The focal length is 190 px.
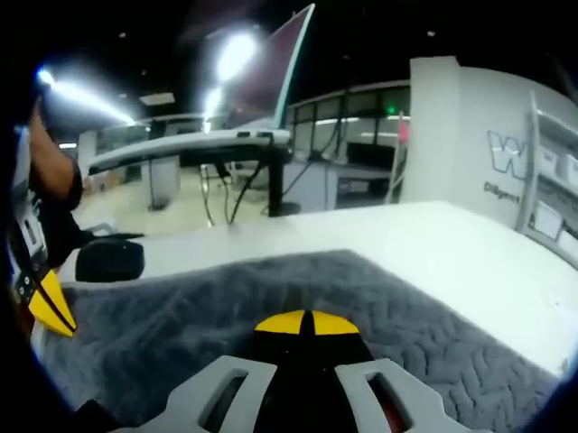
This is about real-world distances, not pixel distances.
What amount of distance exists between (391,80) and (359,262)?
146.70 inches

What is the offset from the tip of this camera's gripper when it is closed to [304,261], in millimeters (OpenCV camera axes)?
(-7, -21, 52)

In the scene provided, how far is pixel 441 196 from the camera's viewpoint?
1.835 metres

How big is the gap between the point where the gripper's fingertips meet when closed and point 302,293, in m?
0.014

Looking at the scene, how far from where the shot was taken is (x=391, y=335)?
0.320 feet

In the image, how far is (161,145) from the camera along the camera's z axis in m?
0.157

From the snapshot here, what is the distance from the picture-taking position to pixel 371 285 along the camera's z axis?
0.484 ft

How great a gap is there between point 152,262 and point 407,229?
1.252 ft

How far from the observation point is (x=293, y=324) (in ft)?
0.297

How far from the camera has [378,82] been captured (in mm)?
2613

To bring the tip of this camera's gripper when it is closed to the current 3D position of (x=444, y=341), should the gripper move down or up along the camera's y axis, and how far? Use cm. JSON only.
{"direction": "down", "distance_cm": 2.3}

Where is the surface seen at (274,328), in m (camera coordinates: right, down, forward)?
(-0.013, 0.052, 0.086)

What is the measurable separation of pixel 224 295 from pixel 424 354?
5.57 inches

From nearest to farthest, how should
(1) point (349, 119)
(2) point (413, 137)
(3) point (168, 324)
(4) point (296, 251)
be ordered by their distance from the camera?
(3) point (168, 324) < (4) point (296, 251) < (2) point (413, 137) < (1) point (349, 119)

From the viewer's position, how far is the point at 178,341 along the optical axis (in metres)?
0.080

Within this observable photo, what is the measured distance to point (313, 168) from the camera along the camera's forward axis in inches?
78.96

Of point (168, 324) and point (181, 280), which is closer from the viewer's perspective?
point (168, 324)

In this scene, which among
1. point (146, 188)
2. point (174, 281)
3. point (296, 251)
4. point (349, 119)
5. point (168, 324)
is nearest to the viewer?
point (168, 324)

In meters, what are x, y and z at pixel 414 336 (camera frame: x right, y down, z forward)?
(0.074, 0.073, 0.093)

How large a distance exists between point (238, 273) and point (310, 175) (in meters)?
2.011

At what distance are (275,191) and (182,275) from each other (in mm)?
328

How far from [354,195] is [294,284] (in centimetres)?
205.1

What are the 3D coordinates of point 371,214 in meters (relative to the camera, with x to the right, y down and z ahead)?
(0.146, -0.022, 0.376)

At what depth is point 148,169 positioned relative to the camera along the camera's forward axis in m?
2.368

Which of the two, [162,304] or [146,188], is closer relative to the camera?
[162,304]

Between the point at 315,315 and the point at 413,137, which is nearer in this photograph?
the point at 315,315

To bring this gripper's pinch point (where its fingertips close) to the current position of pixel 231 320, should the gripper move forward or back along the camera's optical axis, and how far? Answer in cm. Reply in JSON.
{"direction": "back", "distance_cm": 2.3}
